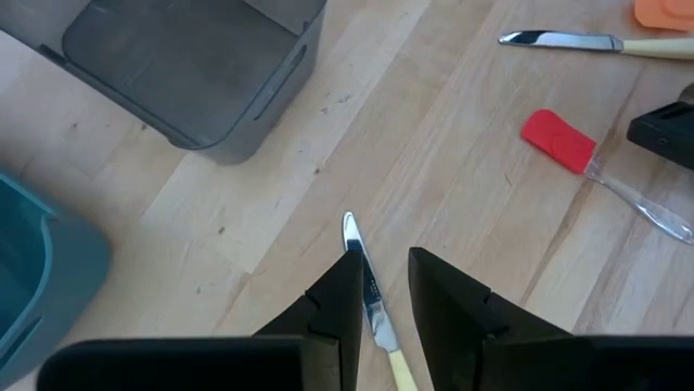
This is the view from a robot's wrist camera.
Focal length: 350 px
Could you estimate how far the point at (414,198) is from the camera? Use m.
0.277m
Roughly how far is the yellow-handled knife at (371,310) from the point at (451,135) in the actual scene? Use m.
0.152m
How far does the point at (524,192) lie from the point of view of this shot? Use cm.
28.4cm
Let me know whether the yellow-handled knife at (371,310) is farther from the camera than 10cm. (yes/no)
yes
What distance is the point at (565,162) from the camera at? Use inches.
11.1in
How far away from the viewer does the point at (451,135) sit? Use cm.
28.5cm
